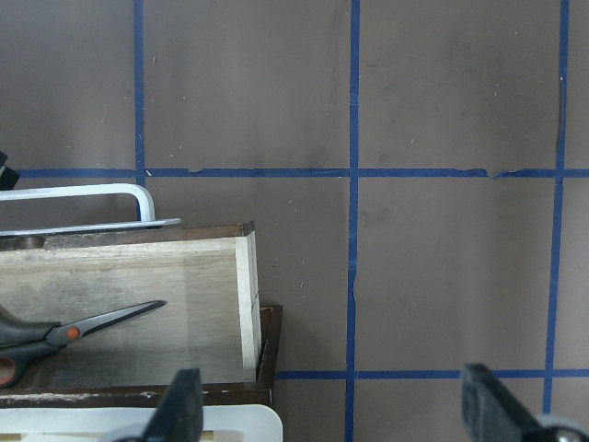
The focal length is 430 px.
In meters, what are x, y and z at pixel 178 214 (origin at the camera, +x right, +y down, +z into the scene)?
(-0.135, -0.010, 0.491)

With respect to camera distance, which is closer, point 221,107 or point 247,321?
point 247,321

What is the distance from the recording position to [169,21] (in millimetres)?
475

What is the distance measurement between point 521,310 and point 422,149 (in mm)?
224

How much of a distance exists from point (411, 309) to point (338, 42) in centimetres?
31.7

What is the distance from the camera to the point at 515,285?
50.1 centimetres

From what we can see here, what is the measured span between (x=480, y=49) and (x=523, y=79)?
0.060 m

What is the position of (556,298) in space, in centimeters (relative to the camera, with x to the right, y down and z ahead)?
(30.8, 9.0, 50.3)

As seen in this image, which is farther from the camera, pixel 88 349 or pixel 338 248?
pixel 338 248

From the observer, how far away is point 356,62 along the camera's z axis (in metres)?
0.480

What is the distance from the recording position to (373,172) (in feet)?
1.606

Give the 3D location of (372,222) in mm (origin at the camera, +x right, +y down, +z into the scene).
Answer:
(88, 0, 494)

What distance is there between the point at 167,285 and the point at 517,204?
0.396 metres

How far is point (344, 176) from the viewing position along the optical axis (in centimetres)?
49.0

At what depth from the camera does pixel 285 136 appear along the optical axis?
48.5 centimetres

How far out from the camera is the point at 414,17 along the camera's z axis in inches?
18.80

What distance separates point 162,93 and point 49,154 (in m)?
0.146

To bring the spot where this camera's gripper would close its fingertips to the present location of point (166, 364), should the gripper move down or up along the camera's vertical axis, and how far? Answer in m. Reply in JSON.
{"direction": "down", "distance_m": 0.065}

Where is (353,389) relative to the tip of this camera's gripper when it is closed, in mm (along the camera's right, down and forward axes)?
(57, 141, 347)

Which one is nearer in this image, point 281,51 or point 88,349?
point 88,349

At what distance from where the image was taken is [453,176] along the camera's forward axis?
491mm

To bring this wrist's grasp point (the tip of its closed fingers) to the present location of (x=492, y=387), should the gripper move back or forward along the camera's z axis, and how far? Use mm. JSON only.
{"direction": "back", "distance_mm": 35}

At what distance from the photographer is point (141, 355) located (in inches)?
14.58

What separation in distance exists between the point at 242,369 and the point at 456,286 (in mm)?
273

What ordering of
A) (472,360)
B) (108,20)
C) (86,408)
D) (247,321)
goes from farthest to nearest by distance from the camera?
1. (472,360)
2. (108,20)
3. (247,321)
4. (86,408)

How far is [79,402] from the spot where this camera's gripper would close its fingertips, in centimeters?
21.1

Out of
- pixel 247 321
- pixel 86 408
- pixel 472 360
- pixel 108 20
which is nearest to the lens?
pixel 86 408
